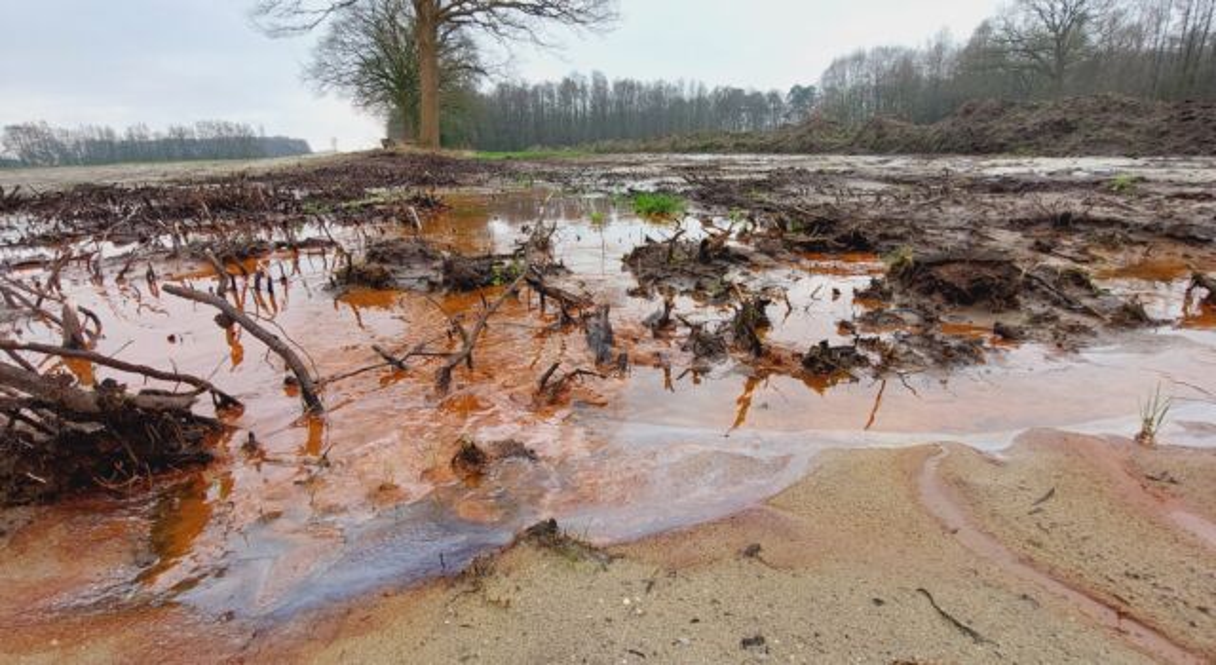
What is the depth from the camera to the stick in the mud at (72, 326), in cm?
244.7
